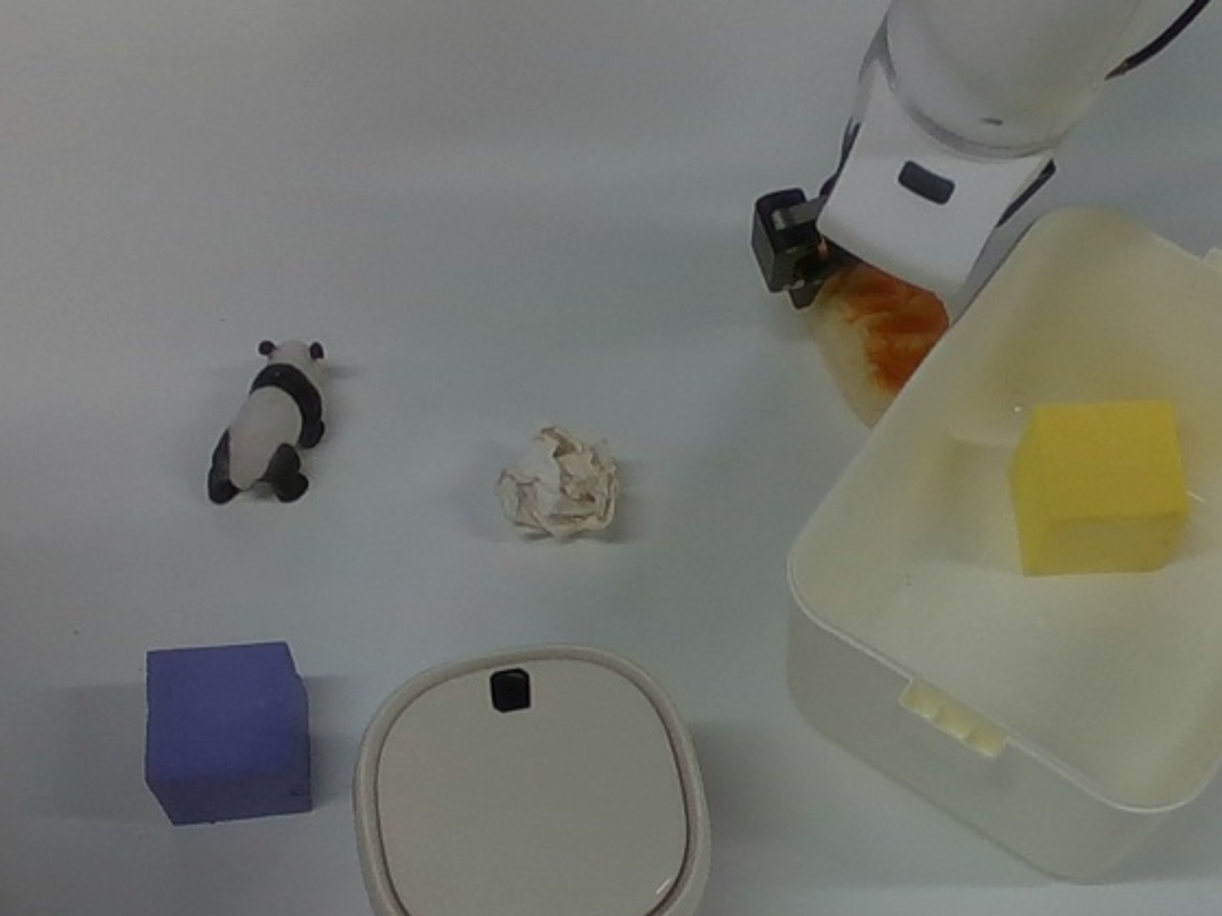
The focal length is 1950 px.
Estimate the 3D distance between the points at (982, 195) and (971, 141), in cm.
2.2
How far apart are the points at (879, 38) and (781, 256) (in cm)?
13.8
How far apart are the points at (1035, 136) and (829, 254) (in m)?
0.172
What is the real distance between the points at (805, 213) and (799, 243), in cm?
1.4
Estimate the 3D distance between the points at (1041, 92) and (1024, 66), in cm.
2.2
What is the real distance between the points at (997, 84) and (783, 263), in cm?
19.7
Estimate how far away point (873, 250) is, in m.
0.767
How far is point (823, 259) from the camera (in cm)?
91.0
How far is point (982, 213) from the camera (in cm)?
76.2
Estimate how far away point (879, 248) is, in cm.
76.4
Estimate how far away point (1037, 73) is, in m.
0.696
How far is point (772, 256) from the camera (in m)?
0.888
